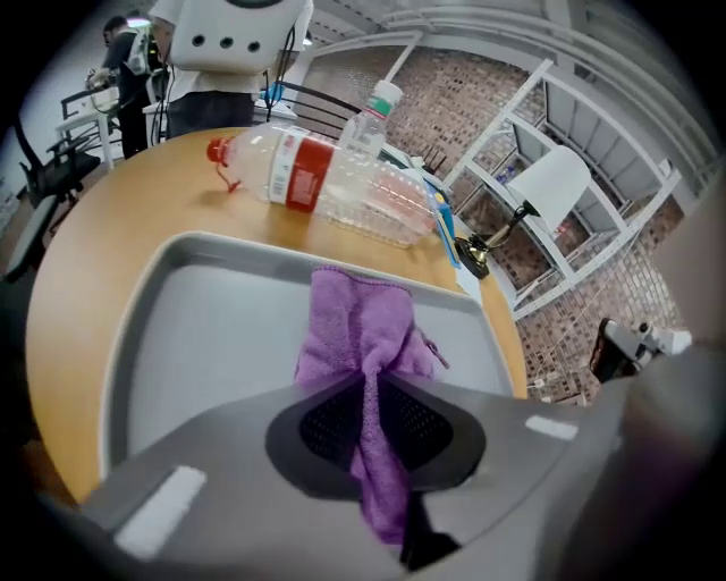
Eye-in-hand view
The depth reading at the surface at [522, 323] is 47.3 inches.
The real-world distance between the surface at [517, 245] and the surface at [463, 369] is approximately 63.9 inches.
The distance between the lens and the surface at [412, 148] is 67.7 inches.
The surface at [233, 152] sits 5.1 inches from the camera.
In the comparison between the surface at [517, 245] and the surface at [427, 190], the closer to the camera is the surface at [427, 190].
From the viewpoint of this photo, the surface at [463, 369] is 6.8 inches away.
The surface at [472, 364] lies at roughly 7.2 inches from the camera.
